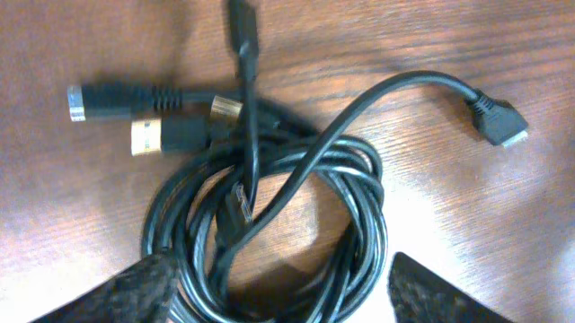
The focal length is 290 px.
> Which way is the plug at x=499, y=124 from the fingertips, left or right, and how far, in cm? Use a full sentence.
The off-center distance of the plug at x=499, y=124 from the gripper centerline is 12.3 centimetres right.
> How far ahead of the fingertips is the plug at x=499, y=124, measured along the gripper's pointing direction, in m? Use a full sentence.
Only counting the approach direction, the plug at x=499, y=124 is forward of the fingertip plane by 0.089 metres.
